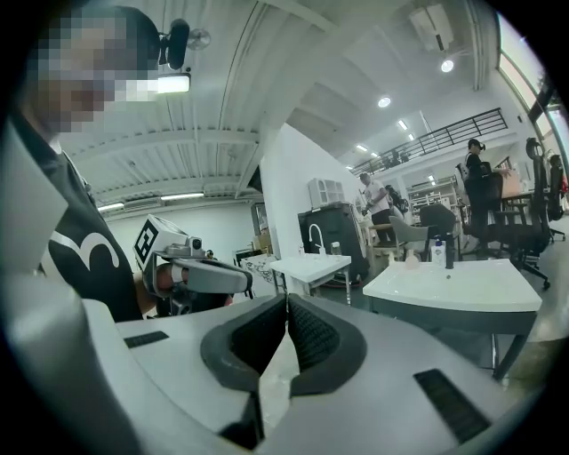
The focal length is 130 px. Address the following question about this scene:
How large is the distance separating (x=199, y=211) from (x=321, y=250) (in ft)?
13.757

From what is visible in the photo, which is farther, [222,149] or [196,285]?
[222,149]

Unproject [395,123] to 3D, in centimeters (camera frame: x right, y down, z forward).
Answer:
(498.2, -478.6, 419.5)

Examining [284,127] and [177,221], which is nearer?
[284,127]

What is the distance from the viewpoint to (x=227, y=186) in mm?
4000

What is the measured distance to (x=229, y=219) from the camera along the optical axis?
4298mm

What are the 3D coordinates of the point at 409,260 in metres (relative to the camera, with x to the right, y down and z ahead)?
(0.683, 0.188, 0.581)

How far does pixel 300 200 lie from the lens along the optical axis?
2857 mm

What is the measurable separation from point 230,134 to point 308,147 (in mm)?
2148

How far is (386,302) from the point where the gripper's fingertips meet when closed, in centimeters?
61.3

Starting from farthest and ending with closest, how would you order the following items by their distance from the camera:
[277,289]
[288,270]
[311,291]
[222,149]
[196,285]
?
[222,149], [277,289], [288,270], [311,291], [196,285]

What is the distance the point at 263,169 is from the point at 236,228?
8.340ft

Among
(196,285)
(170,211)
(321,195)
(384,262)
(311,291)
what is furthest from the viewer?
(170,211)

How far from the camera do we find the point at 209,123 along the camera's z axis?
1.567 meters

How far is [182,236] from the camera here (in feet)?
0.641

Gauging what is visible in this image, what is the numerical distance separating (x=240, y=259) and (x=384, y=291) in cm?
235.3

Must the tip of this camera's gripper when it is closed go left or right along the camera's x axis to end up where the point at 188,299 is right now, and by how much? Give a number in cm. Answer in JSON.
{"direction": "left", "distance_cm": 14.1}

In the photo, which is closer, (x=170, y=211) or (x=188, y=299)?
(x=188, y=299)

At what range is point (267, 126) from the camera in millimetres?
1704

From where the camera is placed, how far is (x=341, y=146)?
19.137 feet

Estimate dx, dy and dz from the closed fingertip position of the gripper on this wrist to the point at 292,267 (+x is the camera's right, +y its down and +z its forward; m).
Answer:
(0.054, 0.300, 1.024)

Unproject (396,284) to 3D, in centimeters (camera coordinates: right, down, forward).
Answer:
(50.4, 26.4, 48.3)

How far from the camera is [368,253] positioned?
174.0 centimetres

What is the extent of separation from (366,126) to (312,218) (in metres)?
6.499

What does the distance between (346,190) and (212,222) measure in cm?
429.3

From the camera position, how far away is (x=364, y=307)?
105.2 centimetres

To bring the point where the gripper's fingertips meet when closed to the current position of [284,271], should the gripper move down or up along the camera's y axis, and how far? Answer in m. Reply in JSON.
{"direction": "down", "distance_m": 0.334}
